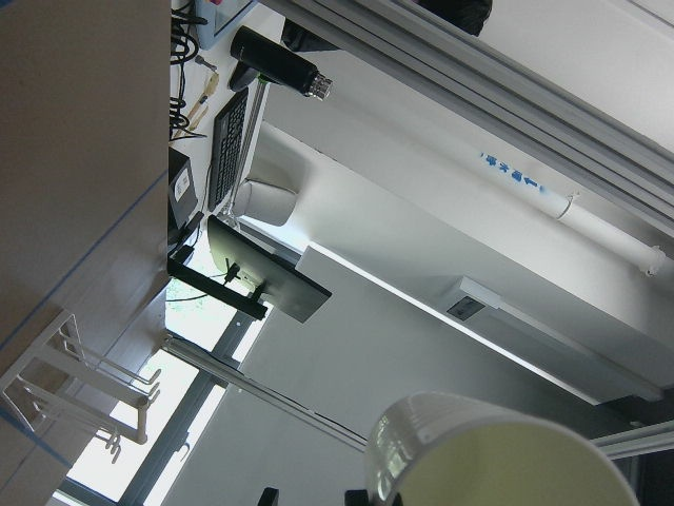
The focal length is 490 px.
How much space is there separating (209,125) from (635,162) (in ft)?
3.135

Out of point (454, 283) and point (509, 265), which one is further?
point (454, 283)

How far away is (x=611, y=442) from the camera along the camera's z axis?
2.819 ft

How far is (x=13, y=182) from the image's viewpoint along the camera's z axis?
0.453 m

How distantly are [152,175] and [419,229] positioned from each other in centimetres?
194.0

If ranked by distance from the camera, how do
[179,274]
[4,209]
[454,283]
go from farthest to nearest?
1. [454,283]
2. [179,274]
3. [4,209]

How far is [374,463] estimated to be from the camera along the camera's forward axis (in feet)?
0.673

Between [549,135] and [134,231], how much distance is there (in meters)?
0.625

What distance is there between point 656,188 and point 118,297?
0.825 m

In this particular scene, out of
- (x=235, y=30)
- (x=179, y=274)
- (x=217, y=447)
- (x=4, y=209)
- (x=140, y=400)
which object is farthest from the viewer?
(x=217, y=447)

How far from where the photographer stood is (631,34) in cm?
210.4

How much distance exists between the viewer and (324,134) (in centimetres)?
245.9

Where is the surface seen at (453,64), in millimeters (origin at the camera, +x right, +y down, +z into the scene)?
(105, -173, 442)

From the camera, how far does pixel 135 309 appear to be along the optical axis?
1.018 meters

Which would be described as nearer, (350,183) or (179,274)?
(179,274)

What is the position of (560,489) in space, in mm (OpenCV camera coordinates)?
(99, 104, 217)

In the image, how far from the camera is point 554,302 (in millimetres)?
2567

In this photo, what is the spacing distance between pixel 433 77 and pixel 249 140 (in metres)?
1.149

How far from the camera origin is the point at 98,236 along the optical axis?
2.236ft

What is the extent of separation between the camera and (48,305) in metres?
0.645

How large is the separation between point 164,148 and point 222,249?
0.473m

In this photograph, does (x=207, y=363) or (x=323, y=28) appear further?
(x=207, y=363)

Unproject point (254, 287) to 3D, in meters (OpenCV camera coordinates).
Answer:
(-0.226, 0.085, 1.329)
